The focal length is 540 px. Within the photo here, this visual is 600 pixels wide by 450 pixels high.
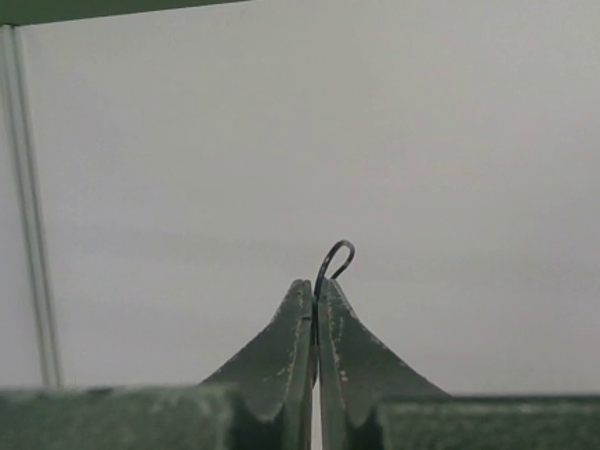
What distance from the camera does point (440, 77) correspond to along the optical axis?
0.724 meters

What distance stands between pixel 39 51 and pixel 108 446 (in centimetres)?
110.4

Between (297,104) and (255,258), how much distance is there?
10.18 inches

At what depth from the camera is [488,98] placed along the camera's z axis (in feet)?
2.313

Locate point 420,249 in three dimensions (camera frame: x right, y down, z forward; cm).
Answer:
(17.6, 3.5, 77.7)

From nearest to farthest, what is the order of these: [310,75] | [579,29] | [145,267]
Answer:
[579,29] → [310,75] → [145,267]

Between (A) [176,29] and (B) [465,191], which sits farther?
(A) [176,29]

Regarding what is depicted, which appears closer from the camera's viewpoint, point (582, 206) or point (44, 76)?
point (582, 206)

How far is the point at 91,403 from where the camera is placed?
0.034 metres

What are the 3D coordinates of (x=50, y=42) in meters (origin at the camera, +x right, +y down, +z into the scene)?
(-0.442, -0.325, 0.969)

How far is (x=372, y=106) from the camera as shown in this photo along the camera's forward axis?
30.20 inches

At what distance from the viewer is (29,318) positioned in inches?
42.25

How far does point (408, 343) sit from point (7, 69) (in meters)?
0.837

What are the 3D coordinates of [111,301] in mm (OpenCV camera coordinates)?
(-354, 144, 1023)

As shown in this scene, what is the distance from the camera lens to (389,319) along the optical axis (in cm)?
81.6

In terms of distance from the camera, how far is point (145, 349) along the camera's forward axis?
39.93 inches

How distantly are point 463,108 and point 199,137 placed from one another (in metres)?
0.418

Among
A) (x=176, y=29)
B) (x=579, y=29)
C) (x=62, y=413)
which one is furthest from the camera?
(x=176, y=29)

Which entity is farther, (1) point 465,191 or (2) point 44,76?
(2) point 44,76

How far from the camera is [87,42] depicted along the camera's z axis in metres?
0.938

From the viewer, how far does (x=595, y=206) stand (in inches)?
26.65

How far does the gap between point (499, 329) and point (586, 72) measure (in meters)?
0.360

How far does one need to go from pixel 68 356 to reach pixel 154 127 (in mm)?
515
